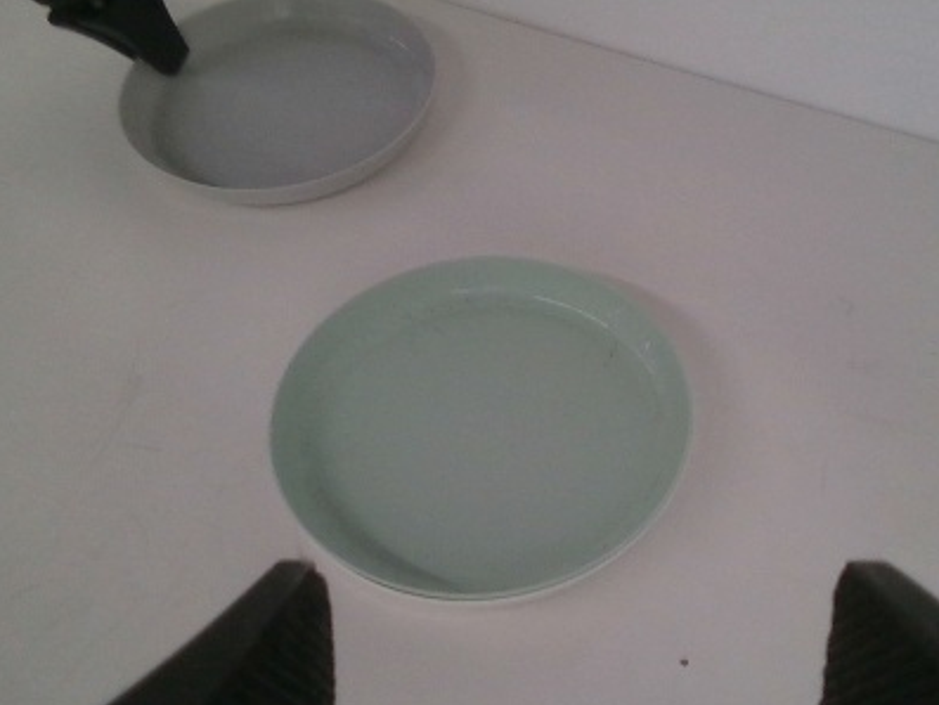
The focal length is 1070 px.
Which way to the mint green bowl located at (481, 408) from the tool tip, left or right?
Left

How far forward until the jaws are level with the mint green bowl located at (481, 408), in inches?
14.4 inches

